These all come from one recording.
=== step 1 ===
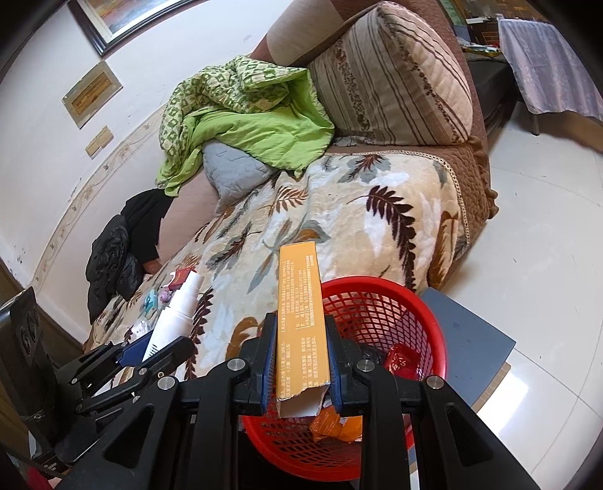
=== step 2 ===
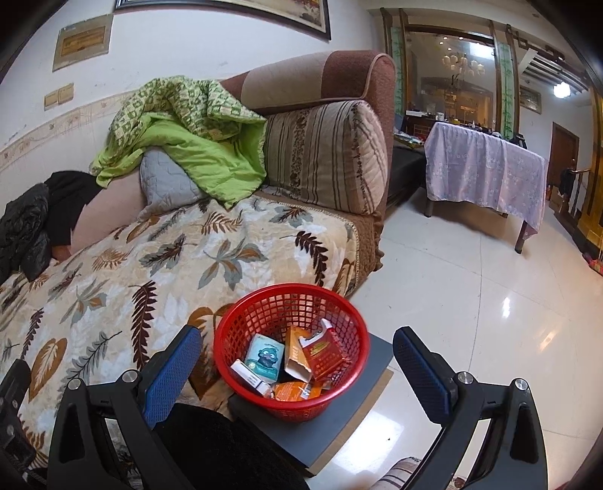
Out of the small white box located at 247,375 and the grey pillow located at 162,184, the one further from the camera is the grey pillow.
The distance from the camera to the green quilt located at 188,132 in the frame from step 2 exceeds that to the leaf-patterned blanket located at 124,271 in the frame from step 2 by 12 inches.
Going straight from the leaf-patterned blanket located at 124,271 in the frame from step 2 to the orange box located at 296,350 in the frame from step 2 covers 17 inches.
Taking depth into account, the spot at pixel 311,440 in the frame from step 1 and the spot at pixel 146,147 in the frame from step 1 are 51 inches apart.
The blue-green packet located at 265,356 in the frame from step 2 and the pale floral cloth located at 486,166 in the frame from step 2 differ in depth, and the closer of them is the blue-green packet.
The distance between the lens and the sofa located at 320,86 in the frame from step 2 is 23 inches.
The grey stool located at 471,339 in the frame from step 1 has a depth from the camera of 10 inches.
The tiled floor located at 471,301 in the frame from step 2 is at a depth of 34 inches.
